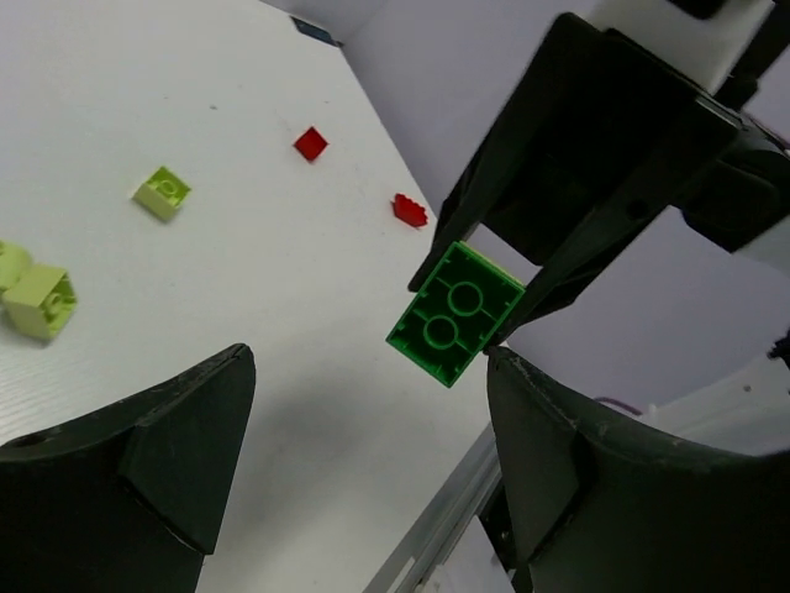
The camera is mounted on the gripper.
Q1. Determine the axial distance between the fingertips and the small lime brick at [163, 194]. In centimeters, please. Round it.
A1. around 24cm

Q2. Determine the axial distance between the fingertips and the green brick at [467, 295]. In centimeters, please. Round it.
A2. around 3cm

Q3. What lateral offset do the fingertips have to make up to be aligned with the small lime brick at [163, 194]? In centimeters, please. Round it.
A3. 18cm left

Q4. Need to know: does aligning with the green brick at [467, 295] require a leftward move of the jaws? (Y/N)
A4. N

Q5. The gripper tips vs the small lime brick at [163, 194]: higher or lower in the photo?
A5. lower

